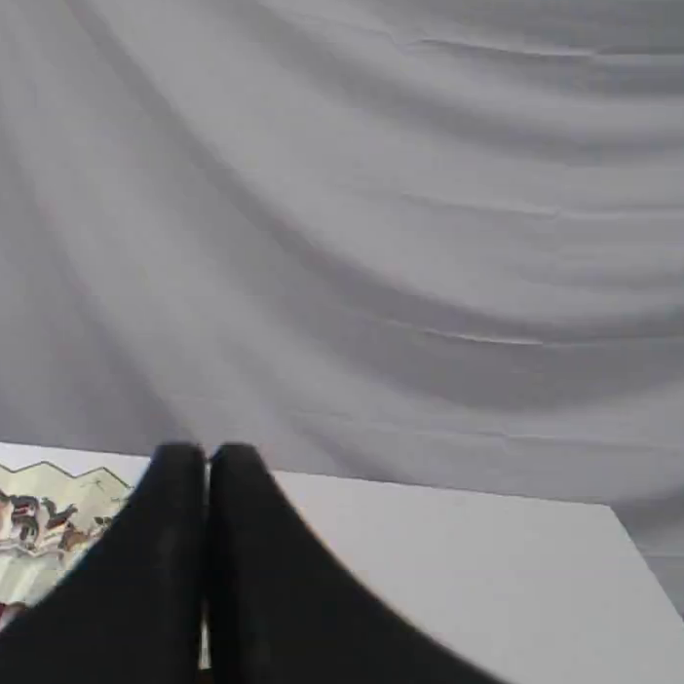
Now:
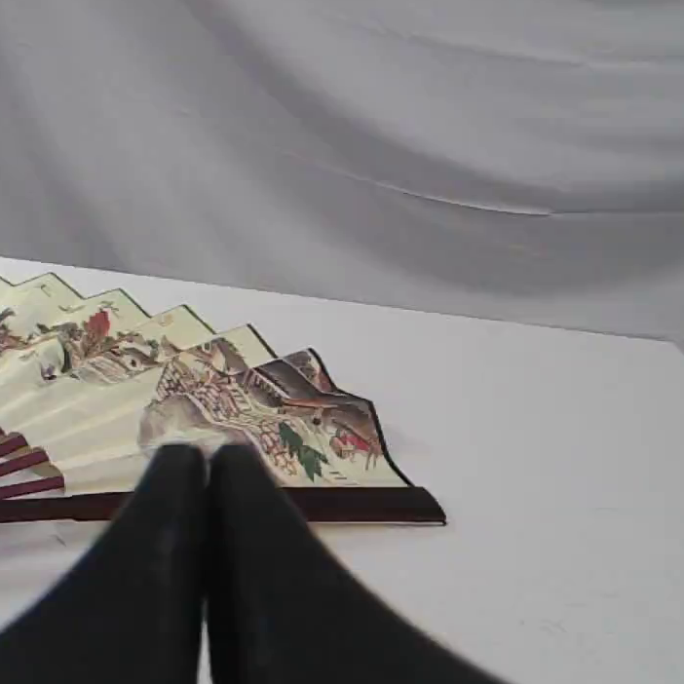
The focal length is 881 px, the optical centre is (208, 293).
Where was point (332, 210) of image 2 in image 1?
[347, 345]
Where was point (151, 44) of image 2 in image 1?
[181, 211]
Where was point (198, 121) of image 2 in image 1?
[224, 273]
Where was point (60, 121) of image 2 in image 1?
[104, 278]
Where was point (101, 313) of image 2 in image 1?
hidden
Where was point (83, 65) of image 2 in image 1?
[123, 231]
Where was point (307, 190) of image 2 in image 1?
[323, 328]
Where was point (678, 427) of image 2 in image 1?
[600, 590]
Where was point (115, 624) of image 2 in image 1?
on the gripper
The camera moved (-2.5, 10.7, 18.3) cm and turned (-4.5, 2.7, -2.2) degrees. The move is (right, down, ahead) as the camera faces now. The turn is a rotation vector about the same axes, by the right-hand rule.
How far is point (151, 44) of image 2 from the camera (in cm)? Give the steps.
Same point in image 1: (181, 211)
Lens distortion: small
Corrected for the turn = (181, 211) rotated by (4.5, -2.7, 2.2) degrees = (143, 138)
Parallax in y = 138 − 44 = 94 px
Pixels from centre = 138 − 293 = -155 px
Depth = (focal length × move down − pixels from centre × move ahead) ÷ parallax = (881 × 10.7 − (-155) × 18.3) ÷ 94 = (9426.7 − (-2836.5)) ÷ 94 = 12263.2 ÷ 94 = 130.5 cm
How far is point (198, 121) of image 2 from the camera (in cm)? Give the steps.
Same point in image 1: (224, 273)
Lens distortion: small
Corrected for the turn = (224, 273) rotated by (4.5, -2.7, 2.2) degrees = (185, 203)
Parallax in y = 203 − 121 = 82 px
Pixels from centre = 203 − 293 = -90 px
Depth = (focal length × move down − pixels from centre × move ahead) ÷ parallax = (881 × 10.7 − (-90) × 18.3) ÷ 82 = (9426.7 − (-1647)) ÷ 82 = 11073.7 ÷ 82 = 135.0 cm
